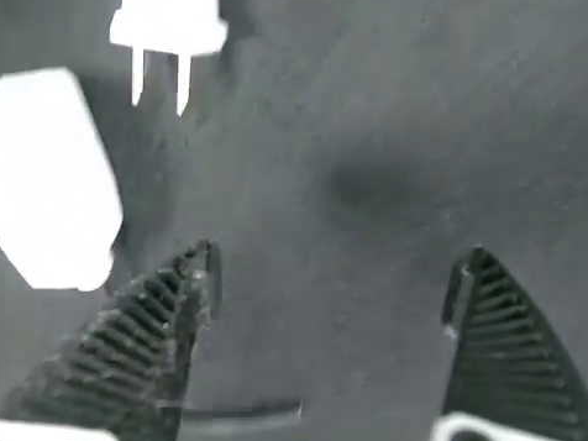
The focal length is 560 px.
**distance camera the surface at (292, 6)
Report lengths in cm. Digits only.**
12.9

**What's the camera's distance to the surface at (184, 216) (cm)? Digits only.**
16.1

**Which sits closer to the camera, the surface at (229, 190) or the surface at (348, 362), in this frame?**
surface at (229, 190)

